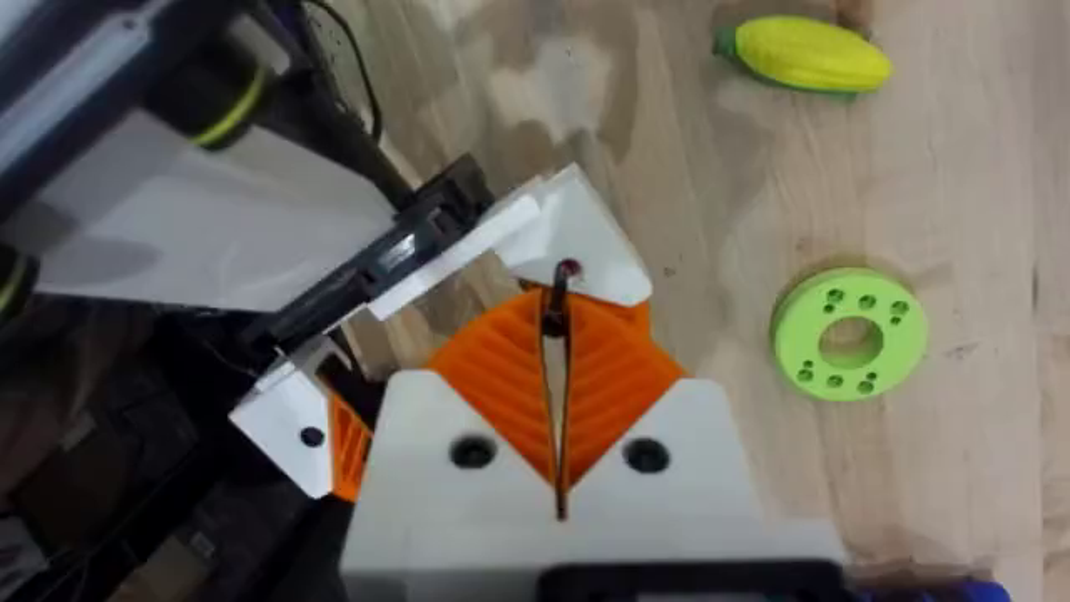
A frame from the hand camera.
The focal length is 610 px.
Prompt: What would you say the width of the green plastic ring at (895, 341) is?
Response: My estimate is 0.091 meters.

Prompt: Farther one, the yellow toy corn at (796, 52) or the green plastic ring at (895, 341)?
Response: The green plastic ring is farther.

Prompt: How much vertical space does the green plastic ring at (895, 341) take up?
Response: I'd say 0.022 meters.

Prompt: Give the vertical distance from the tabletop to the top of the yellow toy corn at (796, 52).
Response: Its top is 0.034 meters up.

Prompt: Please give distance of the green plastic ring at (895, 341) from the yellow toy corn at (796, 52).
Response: It comes to 0.189 meters.

